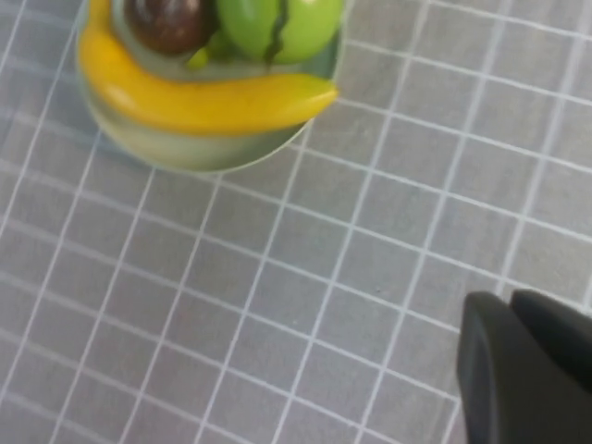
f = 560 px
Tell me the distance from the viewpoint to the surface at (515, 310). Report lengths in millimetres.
104
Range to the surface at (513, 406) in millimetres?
69
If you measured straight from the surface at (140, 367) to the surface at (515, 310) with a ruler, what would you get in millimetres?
300
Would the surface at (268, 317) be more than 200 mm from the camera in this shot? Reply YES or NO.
YES.
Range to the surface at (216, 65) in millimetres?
361
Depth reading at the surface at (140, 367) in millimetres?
361
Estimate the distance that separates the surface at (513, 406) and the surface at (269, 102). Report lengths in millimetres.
279
